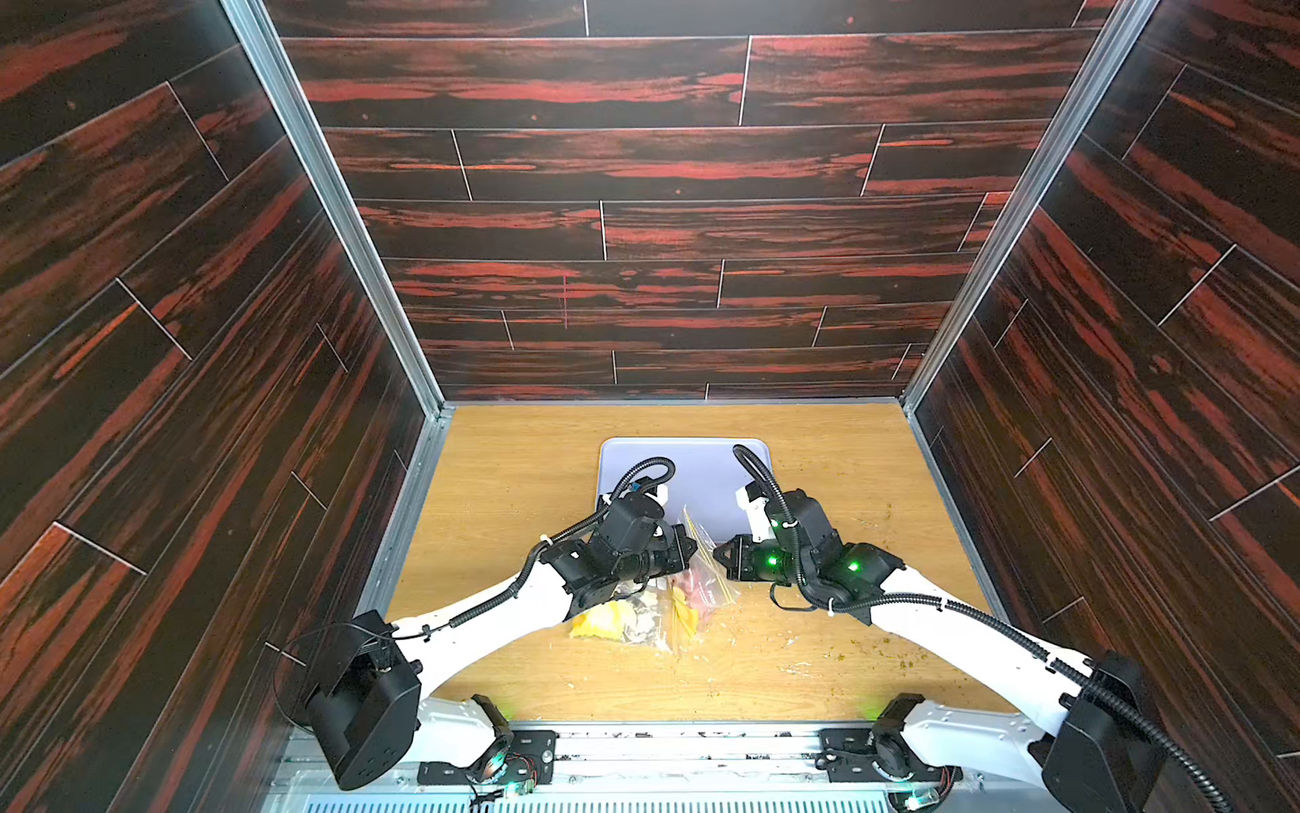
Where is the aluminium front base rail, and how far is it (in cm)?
(607, 767), 75.7 cm
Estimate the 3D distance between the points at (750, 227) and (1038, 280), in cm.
49.7
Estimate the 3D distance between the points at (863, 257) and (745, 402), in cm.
41.6
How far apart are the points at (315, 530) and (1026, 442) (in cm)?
123.1
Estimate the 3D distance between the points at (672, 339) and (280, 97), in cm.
74.7
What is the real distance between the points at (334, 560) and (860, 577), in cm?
85.6
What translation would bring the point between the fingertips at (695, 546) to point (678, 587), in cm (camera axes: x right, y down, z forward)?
-2.3, 7.6, 4.1
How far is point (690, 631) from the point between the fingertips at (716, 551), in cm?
16.5
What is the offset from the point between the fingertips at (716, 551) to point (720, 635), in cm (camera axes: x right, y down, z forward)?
1.7, 16.1, 6.7
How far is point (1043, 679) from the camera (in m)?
0.431
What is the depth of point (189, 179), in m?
0.599
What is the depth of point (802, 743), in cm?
79.2
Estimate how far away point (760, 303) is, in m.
1.024
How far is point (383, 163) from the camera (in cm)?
81.9
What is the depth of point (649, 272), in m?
0.967
